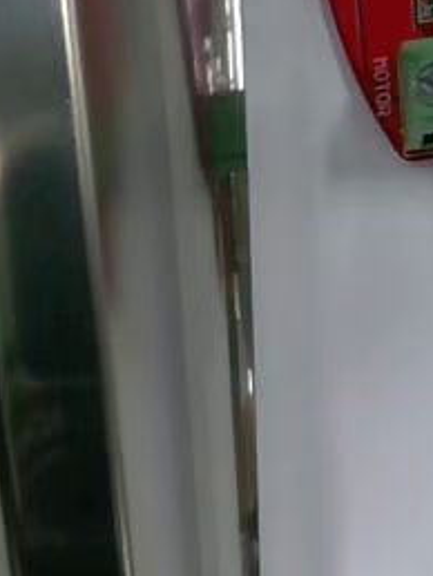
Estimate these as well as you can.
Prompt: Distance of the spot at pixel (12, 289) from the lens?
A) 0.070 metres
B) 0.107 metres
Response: A

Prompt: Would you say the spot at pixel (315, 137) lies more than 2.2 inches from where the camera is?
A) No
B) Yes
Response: B

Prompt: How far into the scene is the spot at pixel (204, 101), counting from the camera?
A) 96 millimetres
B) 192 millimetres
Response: A

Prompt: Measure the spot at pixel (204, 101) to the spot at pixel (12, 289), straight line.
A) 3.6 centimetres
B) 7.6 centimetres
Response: A

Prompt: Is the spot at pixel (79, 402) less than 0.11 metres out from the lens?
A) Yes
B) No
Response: A

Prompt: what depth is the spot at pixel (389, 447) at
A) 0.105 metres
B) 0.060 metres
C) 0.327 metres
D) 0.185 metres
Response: A

